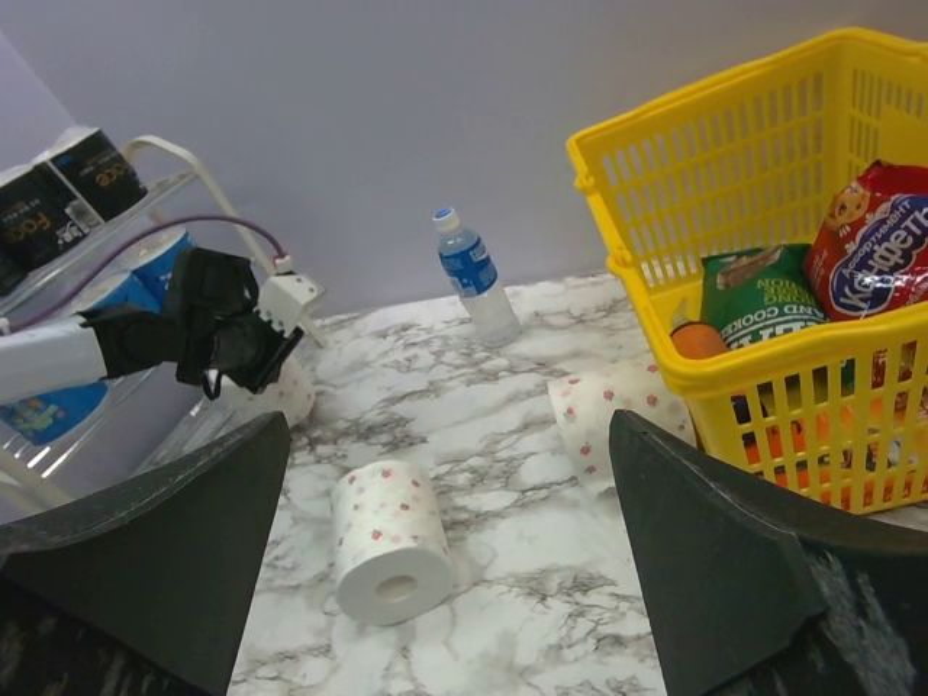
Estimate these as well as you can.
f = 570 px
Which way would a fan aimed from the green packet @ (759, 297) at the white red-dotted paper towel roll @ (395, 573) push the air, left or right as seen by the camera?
left
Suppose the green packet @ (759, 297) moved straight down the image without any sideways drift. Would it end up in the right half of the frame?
yes
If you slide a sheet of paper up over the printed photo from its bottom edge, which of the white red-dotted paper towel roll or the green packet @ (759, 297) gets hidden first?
the white red-dotted paper towel roll
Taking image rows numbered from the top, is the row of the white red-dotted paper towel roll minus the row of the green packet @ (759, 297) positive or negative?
positive
